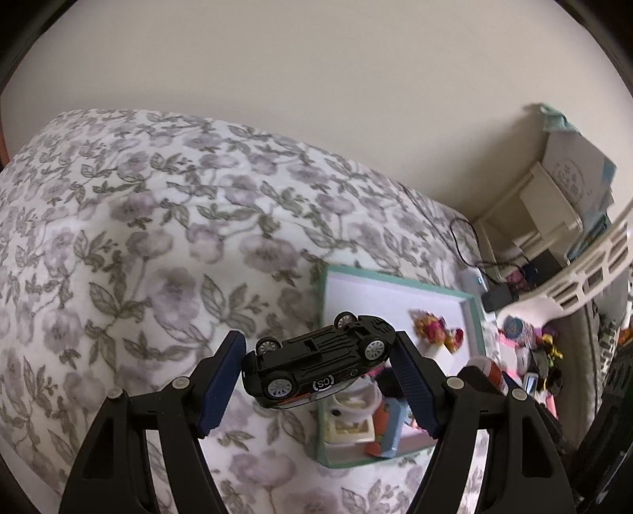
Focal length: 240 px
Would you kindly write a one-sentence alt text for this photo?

A robotic gripper holds a small black vehicle above a floral-patterned cloth, near a tray of assorted items.

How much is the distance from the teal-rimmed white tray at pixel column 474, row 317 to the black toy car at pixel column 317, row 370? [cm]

39 cm

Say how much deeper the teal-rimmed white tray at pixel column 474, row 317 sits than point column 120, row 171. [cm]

8 cm

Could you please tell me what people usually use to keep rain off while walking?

An umbrella

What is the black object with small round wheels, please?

A toy car

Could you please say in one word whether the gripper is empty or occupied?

Occupied

